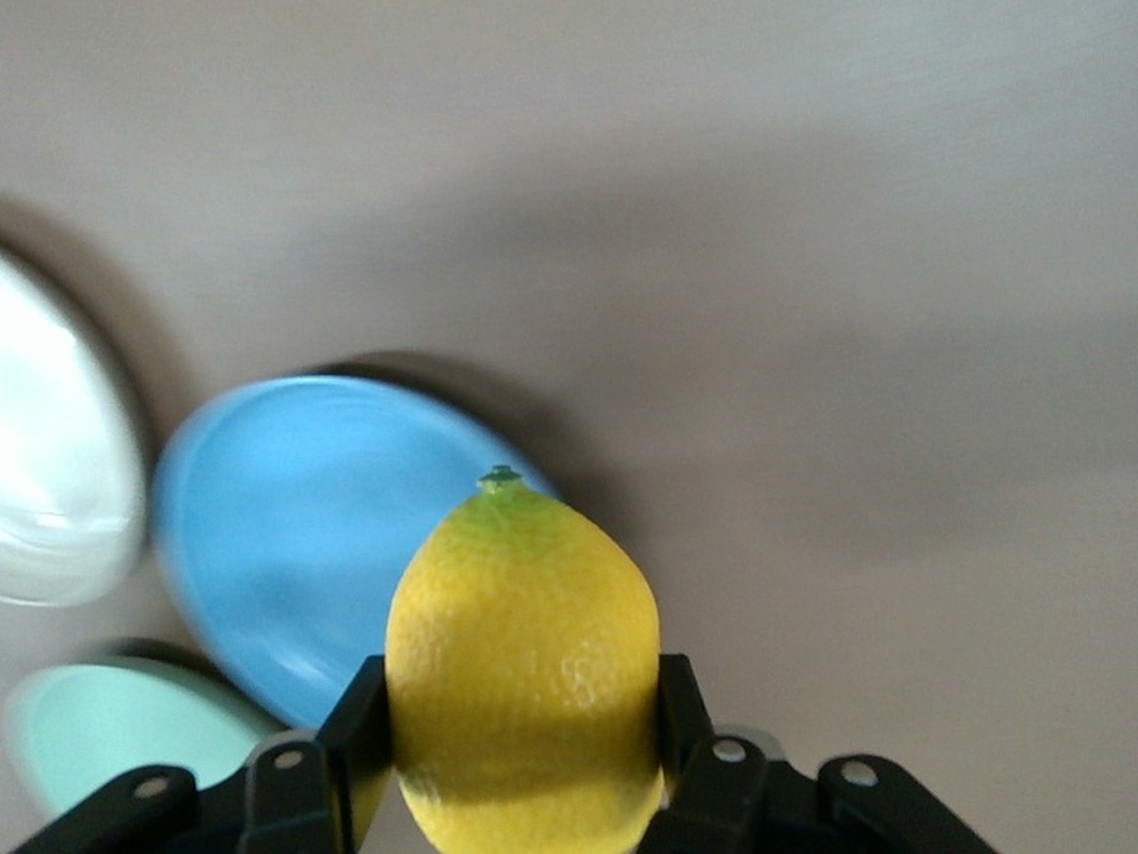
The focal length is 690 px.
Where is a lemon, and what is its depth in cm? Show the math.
Pixel: (523, 623)
Endpoints: (386, 662), (656, 658)
Size in the image = sqrt((656 - 386)^2 + (662 - 658)^2) = 270 px
True size ≈ 5.8 cm
Distance from the camera = focal length * true size / size in the image = 690 * 5.8 / 270 = 14.8 cm
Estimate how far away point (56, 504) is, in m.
0.34
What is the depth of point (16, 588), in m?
0.37
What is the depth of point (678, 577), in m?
0.28
